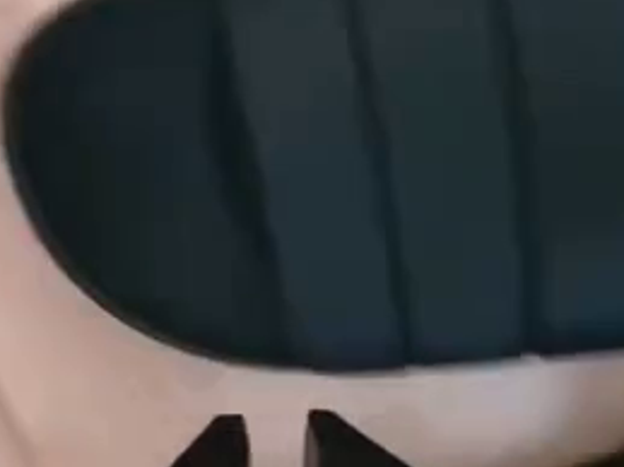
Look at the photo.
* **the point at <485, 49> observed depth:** 6.8 inches
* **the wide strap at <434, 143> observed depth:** 6.9 inches
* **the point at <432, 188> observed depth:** 7.0 inches
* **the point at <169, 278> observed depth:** 7.6 inches
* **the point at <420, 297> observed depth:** 7.2 inches
